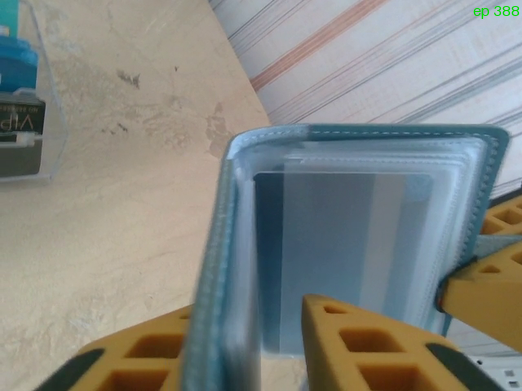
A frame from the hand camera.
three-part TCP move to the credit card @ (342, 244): right by 28mm, up by 8mm and forward by 21mm
